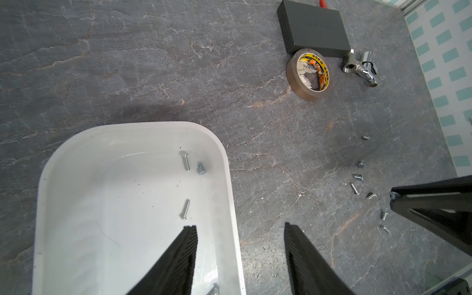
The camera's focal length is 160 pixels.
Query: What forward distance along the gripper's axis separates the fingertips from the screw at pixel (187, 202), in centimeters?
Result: 10.4
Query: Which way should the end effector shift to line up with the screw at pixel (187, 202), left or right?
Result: left
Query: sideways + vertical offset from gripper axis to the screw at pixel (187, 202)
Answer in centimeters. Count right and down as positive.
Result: (-6.8, 7.9)
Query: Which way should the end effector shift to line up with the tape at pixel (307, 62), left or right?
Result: right
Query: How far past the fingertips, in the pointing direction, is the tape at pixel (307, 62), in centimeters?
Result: 31.2
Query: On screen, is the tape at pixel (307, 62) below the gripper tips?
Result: no
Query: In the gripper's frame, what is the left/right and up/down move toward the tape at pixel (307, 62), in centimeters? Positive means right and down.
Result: (14.3, -7.5)
